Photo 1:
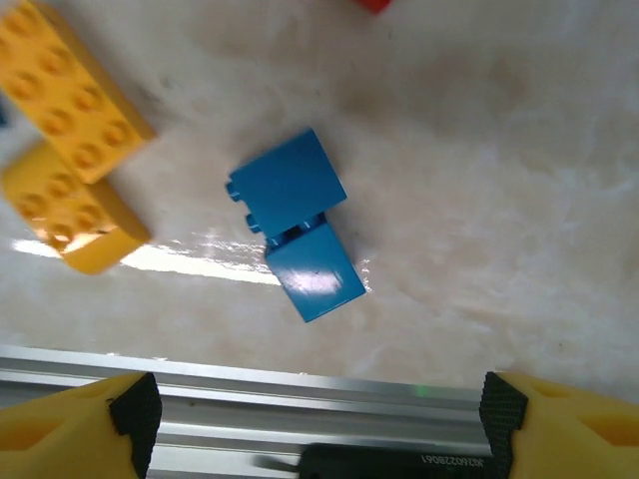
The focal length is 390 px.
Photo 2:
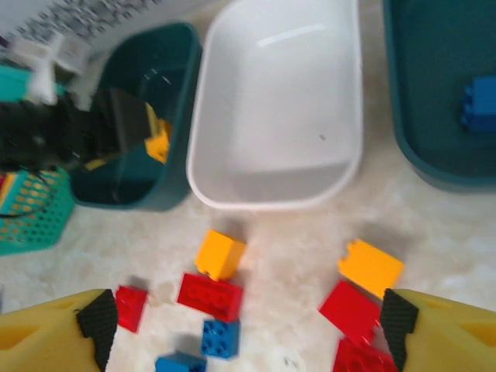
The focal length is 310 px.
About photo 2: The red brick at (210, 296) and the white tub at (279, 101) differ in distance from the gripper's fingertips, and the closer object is the red brick.
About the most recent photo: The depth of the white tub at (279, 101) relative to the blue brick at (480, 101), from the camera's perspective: farther.
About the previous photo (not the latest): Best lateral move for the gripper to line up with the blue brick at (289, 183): left.
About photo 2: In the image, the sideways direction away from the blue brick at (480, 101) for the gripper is left.
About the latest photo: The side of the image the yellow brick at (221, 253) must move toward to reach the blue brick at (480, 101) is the right.
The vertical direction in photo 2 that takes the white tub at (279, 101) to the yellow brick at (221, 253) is down.
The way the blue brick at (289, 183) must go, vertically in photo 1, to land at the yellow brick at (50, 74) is up.
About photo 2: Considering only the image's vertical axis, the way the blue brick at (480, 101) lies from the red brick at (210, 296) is up.
